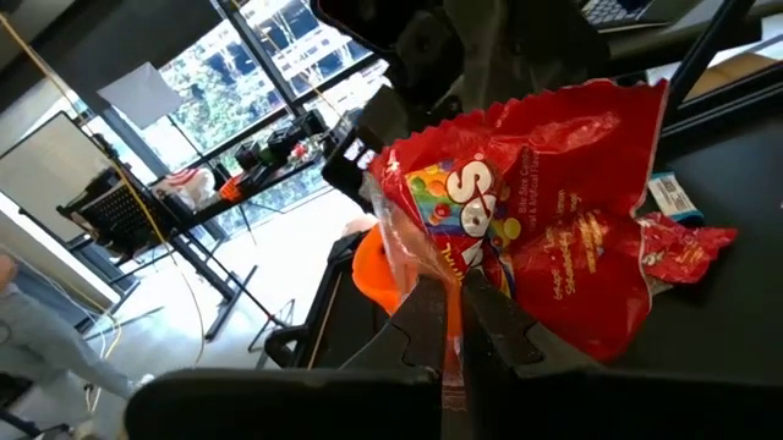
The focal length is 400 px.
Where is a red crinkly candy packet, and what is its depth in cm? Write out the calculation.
Position in the image: (518, 181)
Edge pixels: (391, 202), (635, 221)
Size in pixels = sqrt((635 - 391)^2 + (221 - 202)^2) = 245 px
Actual size ≈ 6.4 cm
Depth = focal length * actual size / size in pixels = 400 * 6.4 / 245 = 10.4 cm
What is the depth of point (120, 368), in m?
3.01
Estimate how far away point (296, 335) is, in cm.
56.8
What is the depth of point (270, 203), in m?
3.94
